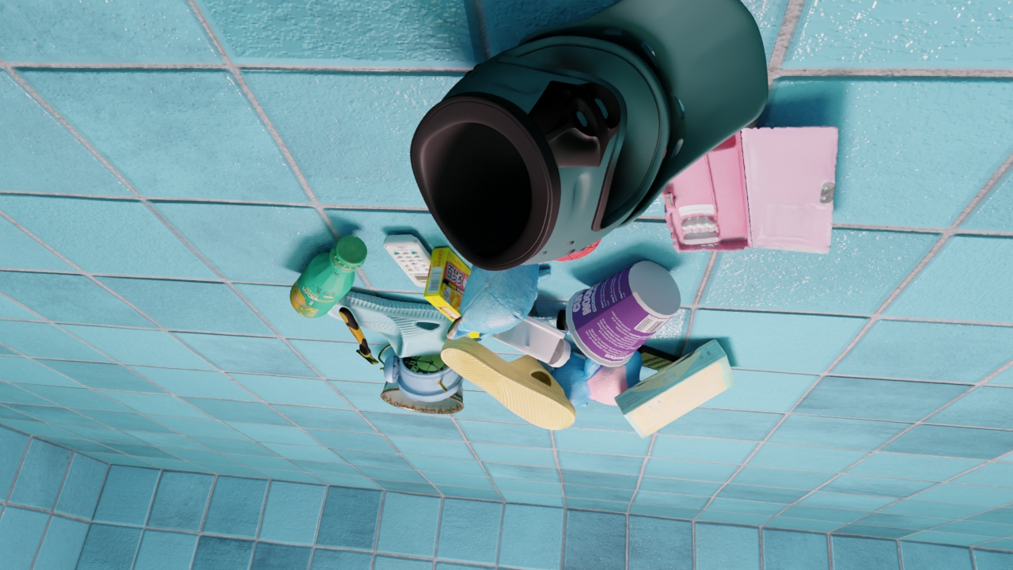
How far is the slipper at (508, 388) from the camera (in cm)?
121.5
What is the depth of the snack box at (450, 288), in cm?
103.7
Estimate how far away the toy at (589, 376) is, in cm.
128.7
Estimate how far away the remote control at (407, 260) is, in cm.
101.4
